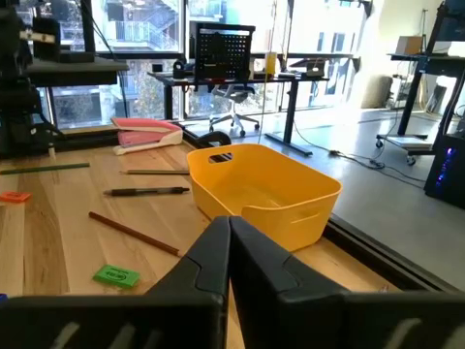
<question>What depth would a depth sensor at the camera report for the dark red-brown pencil near 95,216?
a: 22 centimetres b: 46 centimetres c: 94 centimetres d: 194 centimetres</question>
<answer>b</answer>
<question>The dark red-brown pencil near 95,216 sits on which side of the fingers, left or right?
a: right b: left</question>
<answer>b</answer>
